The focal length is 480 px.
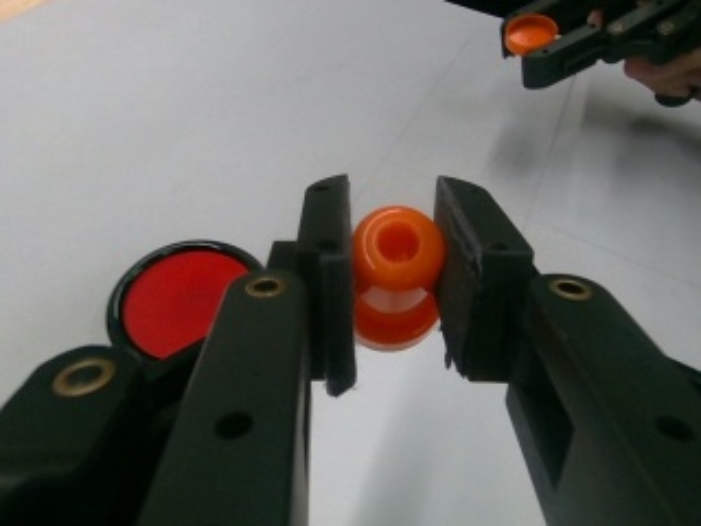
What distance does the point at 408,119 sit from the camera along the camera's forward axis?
0.321 metres

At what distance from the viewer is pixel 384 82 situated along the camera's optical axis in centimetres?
34.7

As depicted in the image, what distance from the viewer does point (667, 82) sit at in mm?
281

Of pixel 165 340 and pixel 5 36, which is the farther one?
pixel 5 36

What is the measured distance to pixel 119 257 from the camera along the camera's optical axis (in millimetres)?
223

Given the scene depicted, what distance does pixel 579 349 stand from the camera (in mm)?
60

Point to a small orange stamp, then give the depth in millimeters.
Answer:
(397, 264), 96 millimeters

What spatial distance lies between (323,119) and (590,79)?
23.5 centimetres

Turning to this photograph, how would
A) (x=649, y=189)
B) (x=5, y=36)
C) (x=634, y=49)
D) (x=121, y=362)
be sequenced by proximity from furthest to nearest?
(x=5, y=36) → (x=649, y=189) → (x=634, y=49) → (x=121, y=362)

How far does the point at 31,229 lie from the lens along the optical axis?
0.228m

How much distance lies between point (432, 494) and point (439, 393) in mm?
40

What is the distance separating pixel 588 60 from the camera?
0.248 m

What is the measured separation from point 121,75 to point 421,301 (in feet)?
1.001

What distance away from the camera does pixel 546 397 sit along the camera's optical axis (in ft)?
0.238

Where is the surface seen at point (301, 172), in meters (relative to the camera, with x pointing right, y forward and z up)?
(-0.028, 0.275, 0.053)

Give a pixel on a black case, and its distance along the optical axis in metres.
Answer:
(178, 296), 0.200 metres

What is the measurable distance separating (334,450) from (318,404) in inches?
0.74

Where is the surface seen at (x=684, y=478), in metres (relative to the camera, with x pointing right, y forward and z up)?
(0.031, 0.043, -0.020)
